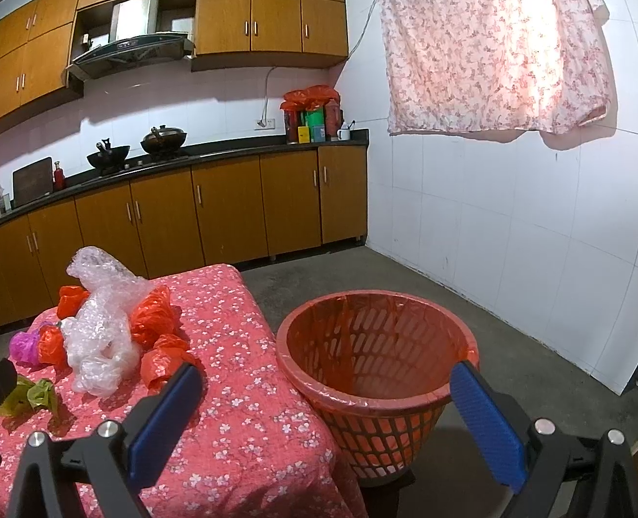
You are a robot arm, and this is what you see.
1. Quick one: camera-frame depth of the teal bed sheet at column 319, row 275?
I can't see the teal bed sheet here.
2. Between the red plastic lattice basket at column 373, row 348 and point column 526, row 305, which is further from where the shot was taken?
point column 526, row 305
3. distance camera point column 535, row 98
808 mm
